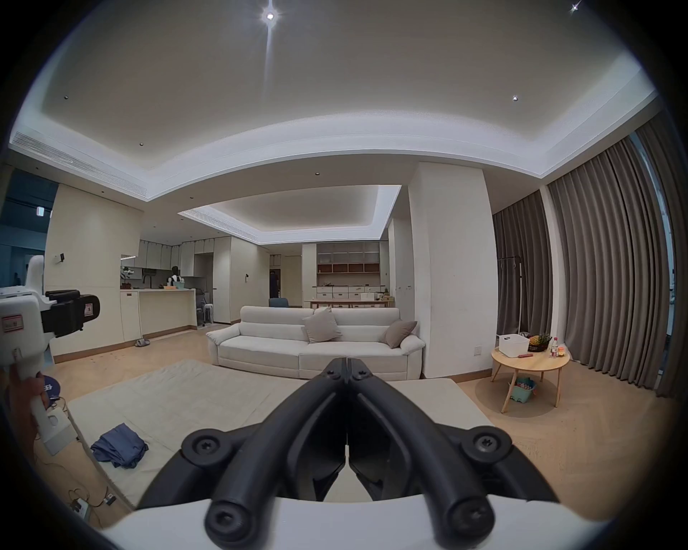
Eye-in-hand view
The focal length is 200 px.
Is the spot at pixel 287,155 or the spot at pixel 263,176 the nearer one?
The spot at pixel 287,155.
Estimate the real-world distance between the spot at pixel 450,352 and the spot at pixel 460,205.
1.51 metres.
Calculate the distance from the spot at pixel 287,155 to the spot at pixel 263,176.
0.48 metres.
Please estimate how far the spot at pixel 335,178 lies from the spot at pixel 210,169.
1.57 metres.
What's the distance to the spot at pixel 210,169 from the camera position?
1.92 metres.
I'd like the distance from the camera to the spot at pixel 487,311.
1.76 metres.
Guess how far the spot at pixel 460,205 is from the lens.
1.81 metres.
